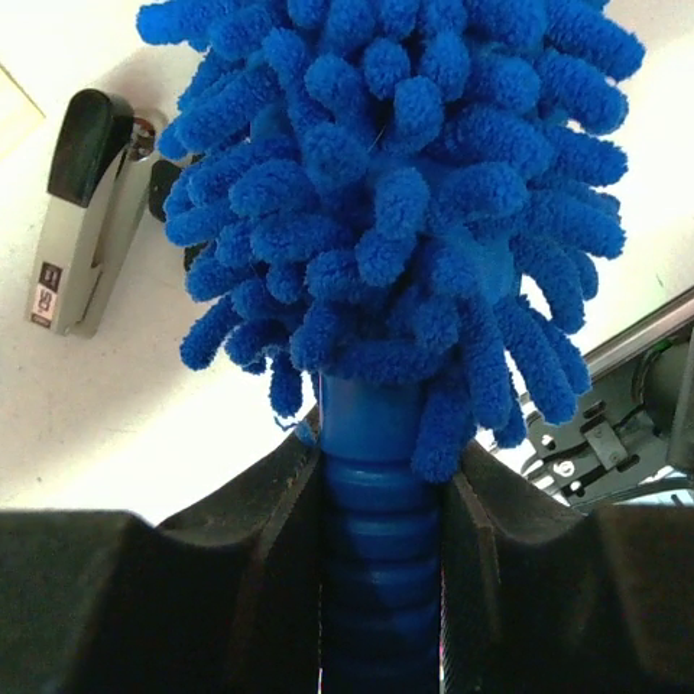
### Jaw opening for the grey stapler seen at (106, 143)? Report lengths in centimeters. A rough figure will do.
About 5 cm

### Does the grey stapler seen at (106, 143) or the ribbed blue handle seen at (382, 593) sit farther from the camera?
The grey stapler

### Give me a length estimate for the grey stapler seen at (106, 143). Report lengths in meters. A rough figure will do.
About 0.15 m

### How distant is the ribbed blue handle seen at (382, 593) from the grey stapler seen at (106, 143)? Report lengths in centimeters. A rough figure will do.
About 31 cm

